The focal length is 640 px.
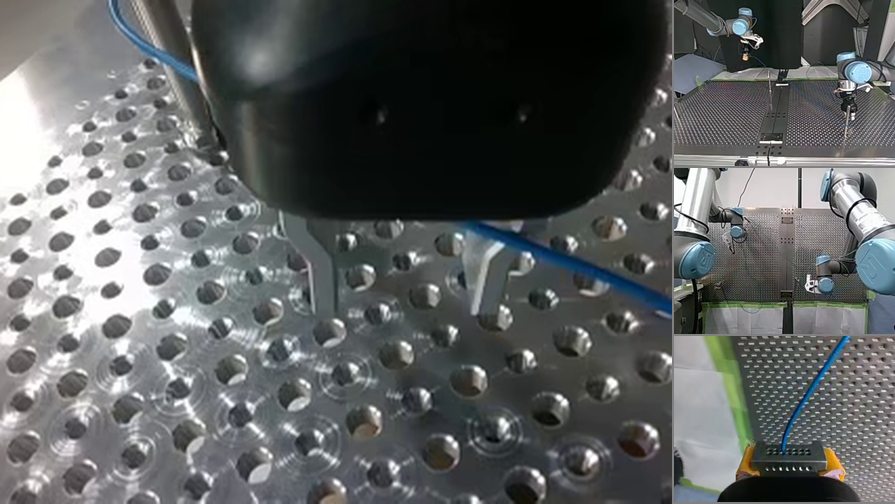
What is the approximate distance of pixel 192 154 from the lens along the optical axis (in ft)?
0.759

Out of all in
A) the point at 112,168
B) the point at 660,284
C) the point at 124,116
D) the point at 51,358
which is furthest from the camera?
the point at 124,116

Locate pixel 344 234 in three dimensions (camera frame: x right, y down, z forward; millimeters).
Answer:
(3, -5, 196)

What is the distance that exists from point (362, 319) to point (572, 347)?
5.6cm

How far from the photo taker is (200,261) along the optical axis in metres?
0.202

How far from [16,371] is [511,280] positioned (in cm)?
14.3

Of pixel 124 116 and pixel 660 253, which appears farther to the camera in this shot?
pixel 124 116

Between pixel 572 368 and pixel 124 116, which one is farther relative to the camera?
pixel 124 116

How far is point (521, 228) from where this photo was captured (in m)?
0.184

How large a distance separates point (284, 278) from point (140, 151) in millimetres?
86

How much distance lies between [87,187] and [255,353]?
9.9cm

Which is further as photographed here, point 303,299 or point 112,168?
point 112,168

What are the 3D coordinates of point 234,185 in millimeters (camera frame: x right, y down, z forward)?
(-35, -23, 220)

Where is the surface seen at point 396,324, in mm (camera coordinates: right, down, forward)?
(16, 20, 173)

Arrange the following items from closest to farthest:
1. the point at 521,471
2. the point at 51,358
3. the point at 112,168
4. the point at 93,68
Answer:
1. the point at 521,471
2. the point at 51,358
3. the point at 112,168
4. the point at 93,68

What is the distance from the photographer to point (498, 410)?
15.3cm

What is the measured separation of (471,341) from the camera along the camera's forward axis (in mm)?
166

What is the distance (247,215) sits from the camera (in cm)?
21.0

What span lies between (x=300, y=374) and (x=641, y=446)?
0.084 m

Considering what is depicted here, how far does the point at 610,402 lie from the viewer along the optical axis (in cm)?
15.0

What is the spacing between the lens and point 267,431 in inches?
6.32

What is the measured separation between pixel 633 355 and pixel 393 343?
2.36 inches

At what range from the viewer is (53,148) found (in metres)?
0.248
